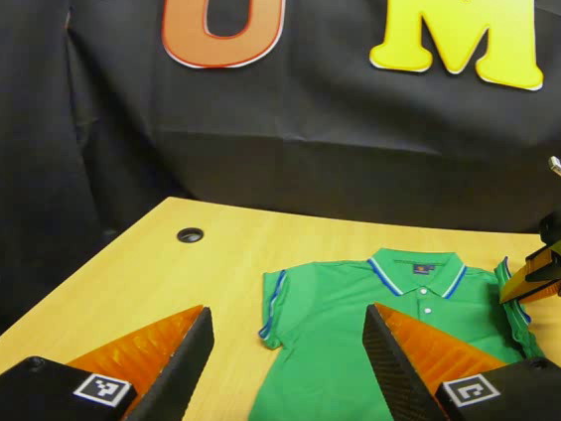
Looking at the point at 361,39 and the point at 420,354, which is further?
the point at 361,39

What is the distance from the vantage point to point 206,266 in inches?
20.11

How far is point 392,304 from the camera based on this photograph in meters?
0.425

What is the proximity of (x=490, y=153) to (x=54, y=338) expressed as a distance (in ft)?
2.635

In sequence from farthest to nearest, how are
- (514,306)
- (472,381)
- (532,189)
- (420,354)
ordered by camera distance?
(532,189)
(514,306)
(420,354)
(472,381)

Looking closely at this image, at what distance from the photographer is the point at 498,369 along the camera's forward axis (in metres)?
0.068

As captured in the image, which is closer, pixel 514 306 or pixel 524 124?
pixel 514 306

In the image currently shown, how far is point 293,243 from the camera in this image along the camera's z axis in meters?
0.586

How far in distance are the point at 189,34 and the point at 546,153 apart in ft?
2.542

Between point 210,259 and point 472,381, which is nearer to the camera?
point 472,381

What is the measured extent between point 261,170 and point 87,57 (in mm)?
497

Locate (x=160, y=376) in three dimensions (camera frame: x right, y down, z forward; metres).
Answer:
(-0.039, 0.062, 0.085)

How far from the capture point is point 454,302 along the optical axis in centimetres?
40.8

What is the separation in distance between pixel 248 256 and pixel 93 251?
0.481 meters

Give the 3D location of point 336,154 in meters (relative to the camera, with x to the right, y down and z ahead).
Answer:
(0.106, -0.121, 0.592)

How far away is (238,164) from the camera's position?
25.72 inches

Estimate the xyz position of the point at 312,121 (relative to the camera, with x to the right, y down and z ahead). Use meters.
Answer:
(0.059, -0.187, 0.568)

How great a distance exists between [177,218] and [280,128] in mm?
306

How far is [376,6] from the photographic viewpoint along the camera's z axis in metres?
0.430

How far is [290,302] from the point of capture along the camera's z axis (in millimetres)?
437

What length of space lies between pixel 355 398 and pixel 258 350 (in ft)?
0.441

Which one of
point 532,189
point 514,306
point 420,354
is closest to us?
point 420,354

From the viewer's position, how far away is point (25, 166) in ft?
1.658
